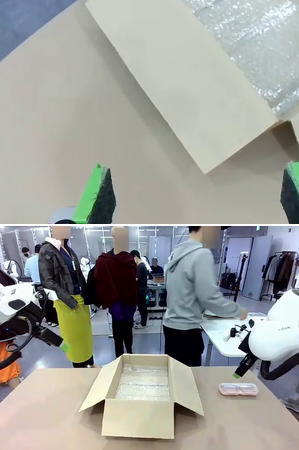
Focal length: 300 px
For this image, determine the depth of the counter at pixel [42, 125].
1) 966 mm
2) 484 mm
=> 2
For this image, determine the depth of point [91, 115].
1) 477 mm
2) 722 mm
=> 1
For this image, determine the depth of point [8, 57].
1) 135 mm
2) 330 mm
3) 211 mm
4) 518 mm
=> 4
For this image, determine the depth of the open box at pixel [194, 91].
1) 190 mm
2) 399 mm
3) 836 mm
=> 2
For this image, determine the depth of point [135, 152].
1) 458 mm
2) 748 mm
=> 1
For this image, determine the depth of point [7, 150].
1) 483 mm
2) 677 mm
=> 1
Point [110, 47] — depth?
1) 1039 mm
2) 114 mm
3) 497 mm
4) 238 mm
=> 3
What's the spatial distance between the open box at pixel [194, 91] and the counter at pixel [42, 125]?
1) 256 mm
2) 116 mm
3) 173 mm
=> 1
